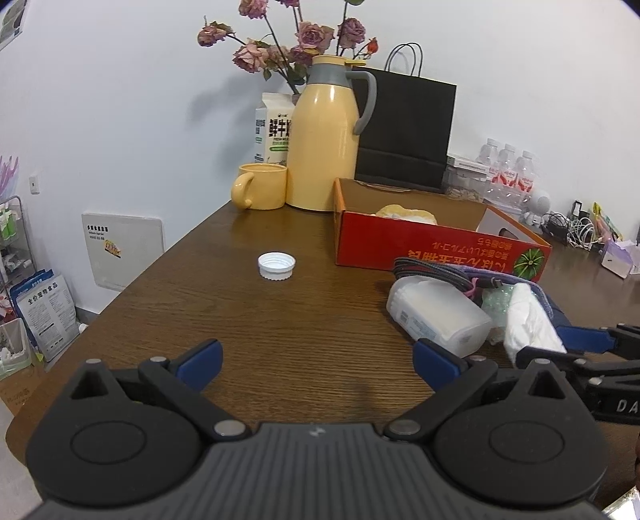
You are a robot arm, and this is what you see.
If the robot picked up the black paper bag seen at (408, 128), it would carry it to the milk carton seen at (272, 128) by moving it to the left in the frame.
In this photo, the way the white bottle cap seen at (276, 265) must go, left or right, to reach the black paper bag seen at (408, 128) is right.
depth from camera, the milk carton seen at (272, 128) vs the white bottle cap seen at (276, 265): farther
the on-screen vertical direction for getting the white bottle cap seen at (276, 265) to the yellow mug is up
